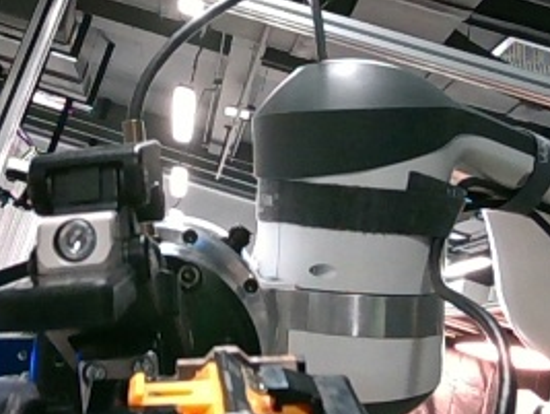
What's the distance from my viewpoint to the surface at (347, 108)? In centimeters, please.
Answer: 38 centimetres
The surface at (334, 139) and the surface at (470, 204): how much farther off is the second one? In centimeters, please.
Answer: 6 centimetres
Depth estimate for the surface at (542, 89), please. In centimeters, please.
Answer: 159 centimetres
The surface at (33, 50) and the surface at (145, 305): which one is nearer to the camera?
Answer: The surface at (145, 305)
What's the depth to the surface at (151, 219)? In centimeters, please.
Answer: 21 centimetres
